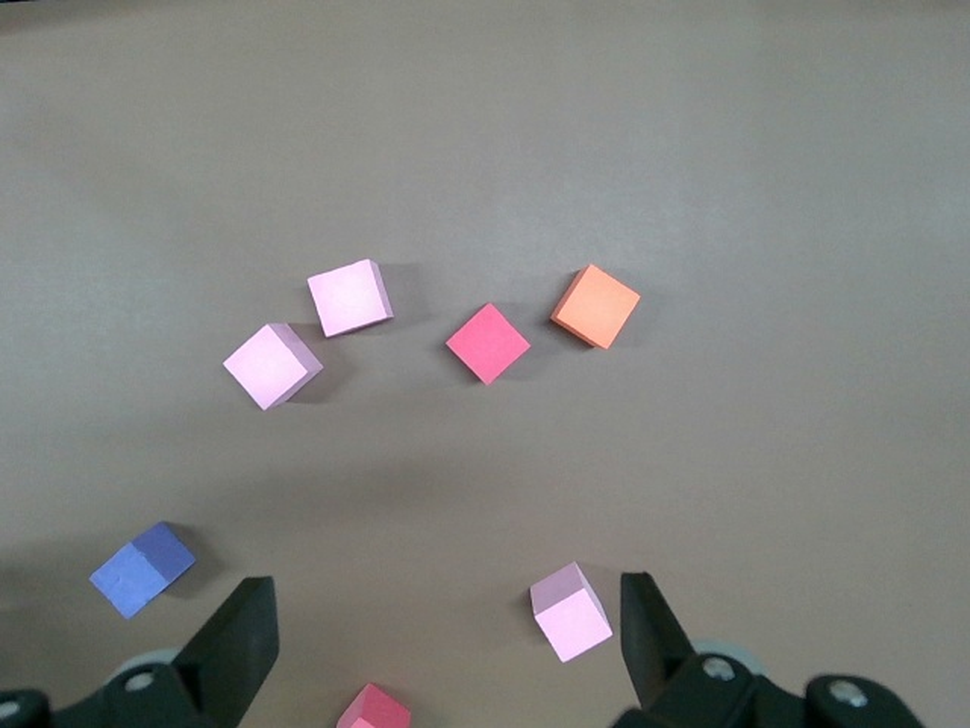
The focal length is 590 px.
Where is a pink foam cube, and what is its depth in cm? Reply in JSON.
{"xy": [567, 607], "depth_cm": 60.4}
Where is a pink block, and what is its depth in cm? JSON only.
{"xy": [275, 363], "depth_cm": 56.7}
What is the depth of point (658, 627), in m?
0.120
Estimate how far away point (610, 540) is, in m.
0.656
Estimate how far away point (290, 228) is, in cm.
61.7
